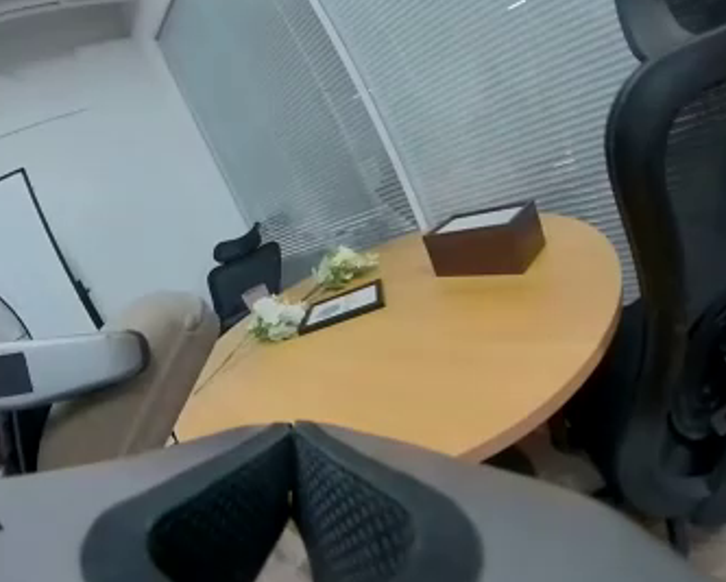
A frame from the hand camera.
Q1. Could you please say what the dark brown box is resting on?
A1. On the round wooden table.

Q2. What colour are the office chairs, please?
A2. The office chairs are black.

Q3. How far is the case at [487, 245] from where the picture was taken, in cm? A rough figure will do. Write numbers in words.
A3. Fifty-nine centimetres.

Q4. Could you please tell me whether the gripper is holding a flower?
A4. No, the gripper isn't holding anything.

